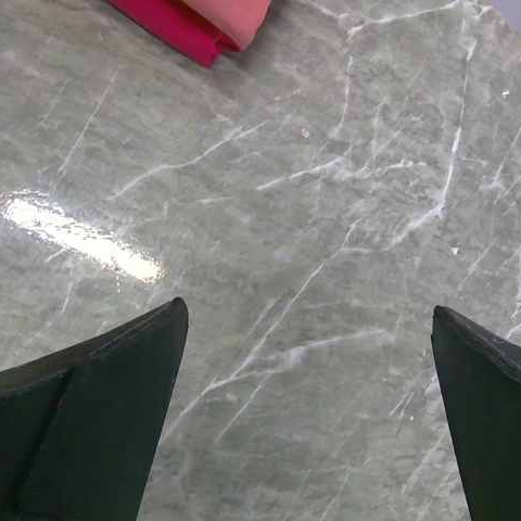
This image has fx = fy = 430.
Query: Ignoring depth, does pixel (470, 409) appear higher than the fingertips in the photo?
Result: No.
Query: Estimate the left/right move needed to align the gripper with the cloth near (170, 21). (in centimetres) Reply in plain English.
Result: Maybe 10.3 centimeters to the left.
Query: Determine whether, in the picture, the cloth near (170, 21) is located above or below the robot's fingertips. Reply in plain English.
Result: The cloth near (170, 21) appears above the robot's fingertips in the picture.
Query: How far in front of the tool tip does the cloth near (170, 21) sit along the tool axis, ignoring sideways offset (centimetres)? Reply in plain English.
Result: Something like 22.8 centimeters.
